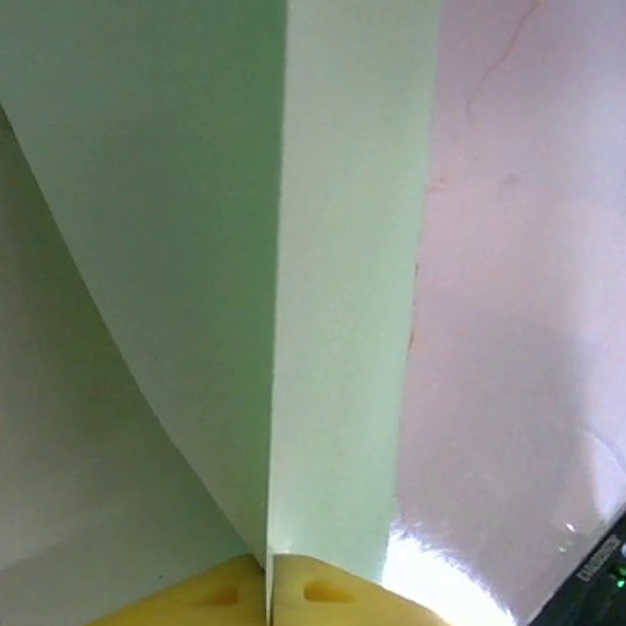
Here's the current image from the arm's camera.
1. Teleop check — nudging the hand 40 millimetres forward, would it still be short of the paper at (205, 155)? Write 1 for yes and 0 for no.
0
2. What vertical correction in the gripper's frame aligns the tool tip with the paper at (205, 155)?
up by 52 millimetres
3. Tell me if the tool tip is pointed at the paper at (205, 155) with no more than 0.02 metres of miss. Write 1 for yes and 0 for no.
0
